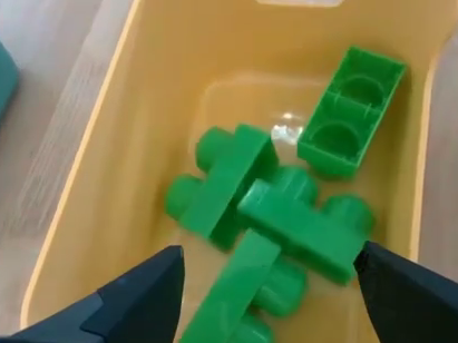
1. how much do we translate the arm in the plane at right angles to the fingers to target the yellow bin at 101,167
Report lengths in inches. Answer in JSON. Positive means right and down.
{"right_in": -2.7, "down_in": -0.7}
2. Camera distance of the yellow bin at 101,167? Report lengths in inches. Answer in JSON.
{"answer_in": 6.2}
